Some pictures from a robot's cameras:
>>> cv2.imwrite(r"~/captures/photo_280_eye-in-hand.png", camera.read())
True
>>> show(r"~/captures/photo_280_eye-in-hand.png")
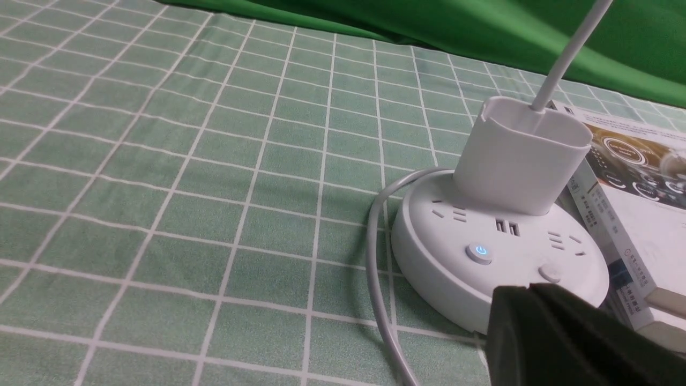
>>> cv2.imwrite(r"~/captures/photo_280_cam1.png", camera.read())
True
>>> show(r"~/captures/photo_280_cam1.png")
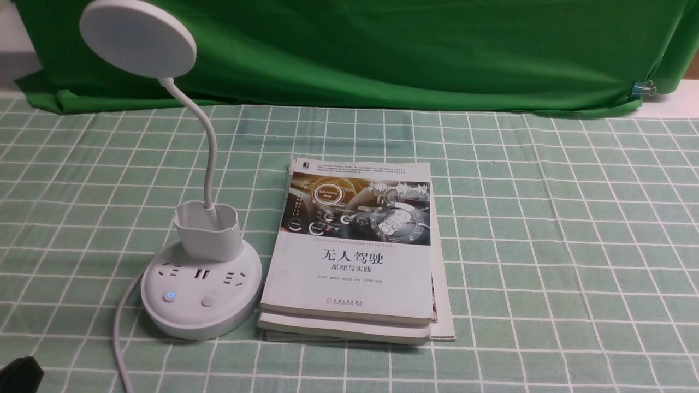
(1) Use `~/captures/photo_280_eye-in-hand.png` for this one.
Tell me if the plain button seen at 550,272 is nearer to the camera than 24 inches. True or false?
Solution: true
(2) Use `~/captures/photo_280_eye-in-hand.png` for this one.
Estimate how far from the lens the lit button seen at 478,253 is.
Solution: about 11.2 inches
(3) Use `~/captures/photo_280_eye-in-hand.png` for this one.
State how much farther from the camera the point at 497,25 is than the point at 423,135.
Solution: about 6.1 inches
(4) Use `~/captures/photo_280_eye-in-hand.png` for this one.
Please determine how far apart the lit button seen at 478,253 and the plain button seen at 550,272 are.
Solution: about 1.7 inches
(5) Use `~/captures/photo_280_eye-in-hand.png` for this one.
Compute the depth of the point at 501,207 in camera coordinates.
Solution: about 12.9 inches
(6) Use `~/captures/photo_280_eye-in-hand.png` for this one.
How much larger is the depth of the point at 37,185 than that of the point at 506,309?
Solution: about 7.9 inches
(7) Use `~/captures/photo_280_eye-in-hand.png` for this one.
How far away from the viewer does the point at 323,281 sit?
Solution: about 11.6 inches
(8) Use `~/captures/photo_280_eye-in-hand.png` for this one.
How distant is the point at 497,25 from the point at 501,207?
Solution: about 14.8 inches
